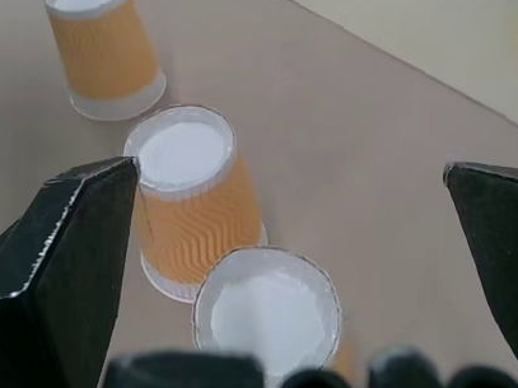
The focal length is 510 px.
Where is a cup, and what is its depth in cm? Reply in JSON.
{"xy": [116, 79], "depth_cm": 33.9}
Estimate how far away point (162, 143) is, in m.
0.237
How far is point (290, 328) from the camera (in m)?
0.173
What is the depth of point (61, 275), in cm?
6.4
